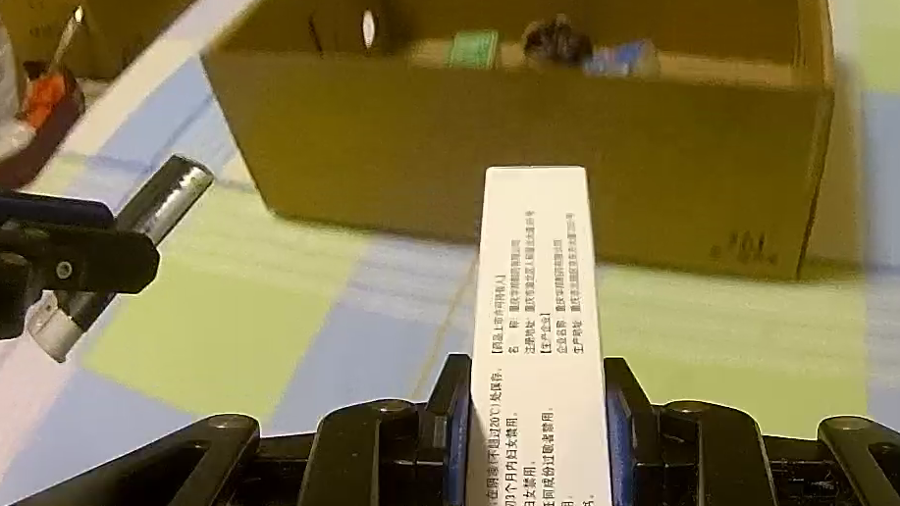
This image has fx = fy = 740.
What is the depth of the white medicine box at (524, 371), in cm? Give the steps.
Physical span ≈ 2.3 cm
Edge pixels: (472, 371), (604, 371)
Span in the image = 604 − 472 = 132 px
Distance = focal length × physical span / span in the image = 740 × 2.3 / 132 = 12.9 cm
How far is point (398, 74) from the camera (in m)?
0.35
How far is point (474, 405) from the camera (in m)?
0.12
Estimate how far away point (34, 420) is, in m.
0.35
